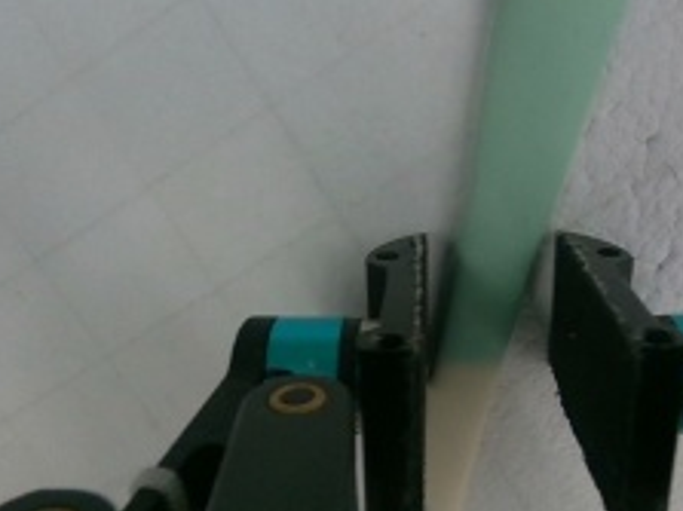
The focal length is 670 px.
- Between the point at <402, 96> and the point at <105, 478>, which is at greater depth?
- The point at <105, 478>.
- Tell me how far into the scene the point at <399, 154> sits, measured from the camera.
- 10.1 cm.
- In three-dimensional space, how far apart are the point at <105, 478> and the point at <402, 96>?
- 8.4 cm.
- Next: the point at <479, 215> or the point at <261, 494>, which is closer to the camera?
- The point at <261, 494>.
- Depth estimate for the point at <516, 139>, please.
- 9.3 cm.
